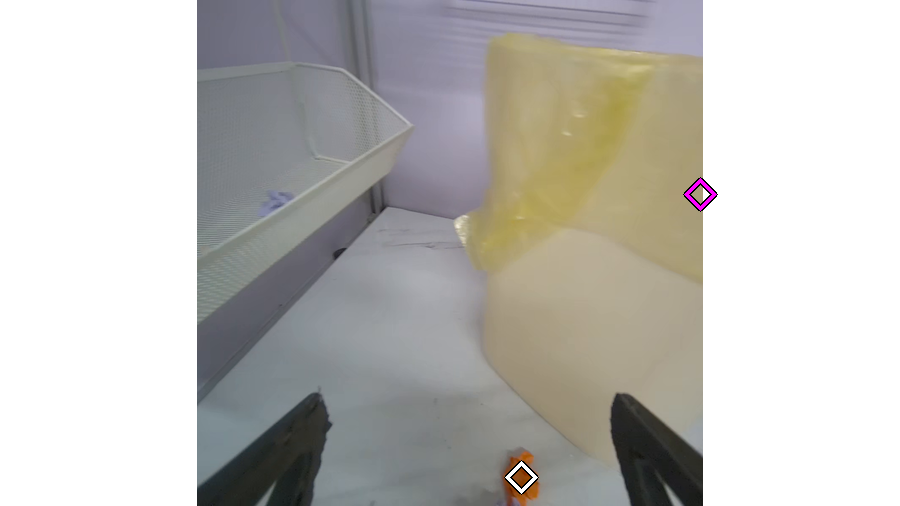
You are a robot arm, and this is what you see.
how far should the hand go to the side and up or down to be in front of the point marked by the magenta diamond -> right by 89 millimeters and up by 56 millimeters
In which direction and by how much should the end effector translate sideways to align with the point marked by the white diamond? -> right by 40 millimeters
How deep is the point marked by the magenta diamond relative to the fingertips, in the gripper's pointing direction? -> 44 millimeters
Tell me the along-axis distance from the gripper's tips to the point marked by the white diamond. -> 64 millimeters
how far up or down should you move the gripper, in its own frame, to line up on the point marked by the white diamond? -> down by 164 millimeters
